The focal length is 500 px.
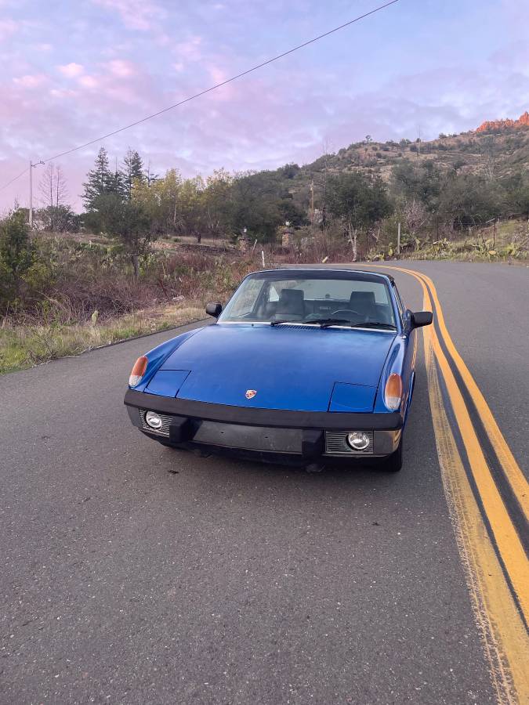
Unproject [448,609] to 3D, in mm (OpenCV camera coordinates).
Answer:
(788, 1102, 2131)

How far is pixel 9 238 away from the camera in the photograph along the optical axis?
11.2 m

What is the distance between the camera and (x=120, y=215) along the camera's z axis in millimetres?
23609

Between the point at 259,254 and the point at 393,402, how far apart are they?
24520mm

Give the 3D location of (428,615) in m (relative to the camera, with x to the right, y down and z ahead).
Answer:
(0.69, 1.11, 2.10)

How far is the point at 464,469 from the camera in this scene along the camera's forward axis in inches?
136

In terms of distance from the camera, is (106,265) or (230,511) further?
(106,265)

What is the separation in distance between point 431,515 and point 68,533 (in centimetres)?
206

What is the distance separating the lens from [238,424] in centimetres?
285

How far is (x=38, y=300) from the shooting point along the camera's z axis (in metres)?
11.5

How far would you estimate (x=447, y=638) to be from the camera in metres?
1.98

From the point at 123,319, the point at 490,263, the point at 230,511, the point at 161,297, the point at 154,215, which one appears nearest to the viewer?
the point at 230,511

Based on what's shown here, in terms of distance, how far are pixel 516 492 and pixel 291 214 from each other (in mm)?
62420

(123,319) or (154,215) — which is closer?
(123,319)

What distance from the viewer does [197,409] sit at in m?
2.97

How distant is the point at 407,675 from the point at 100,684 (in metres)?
1.11

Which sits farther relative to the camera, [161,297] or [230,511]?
[161,297]

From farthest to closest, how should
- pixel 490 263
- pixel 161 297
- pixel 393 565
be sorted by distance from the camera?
pixel 490 263 > pixel 161 297 > pixel 393 565

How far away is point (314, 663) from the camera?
1.86 meters

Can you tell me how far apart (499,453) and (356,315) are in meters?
1.59

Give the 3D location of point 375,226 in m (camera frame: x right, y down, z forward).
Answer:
(10.50, -11.95, 47.31)

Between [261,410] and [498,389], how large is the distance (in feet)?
11.6

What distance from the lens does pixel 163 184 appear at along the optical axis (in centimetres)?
6581
